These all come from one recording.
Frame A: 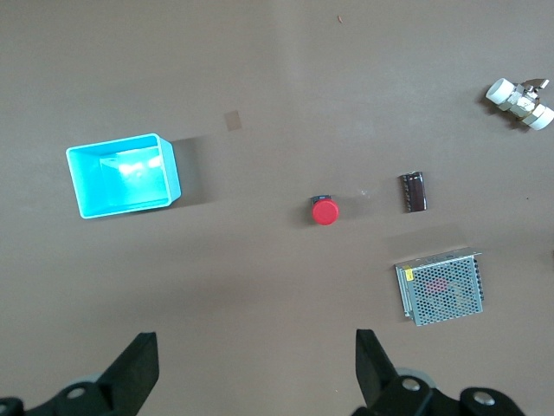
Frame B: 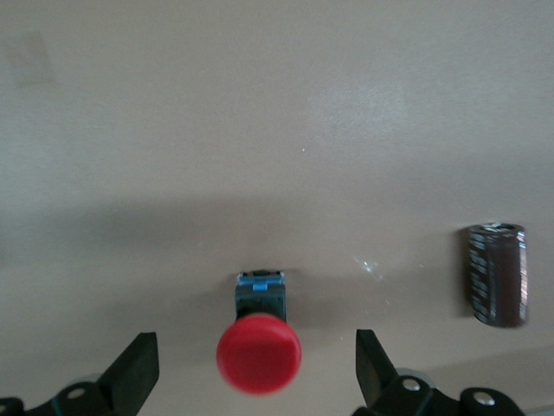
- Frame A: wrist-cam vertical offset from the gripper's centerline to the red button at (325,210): up 1.4 inches
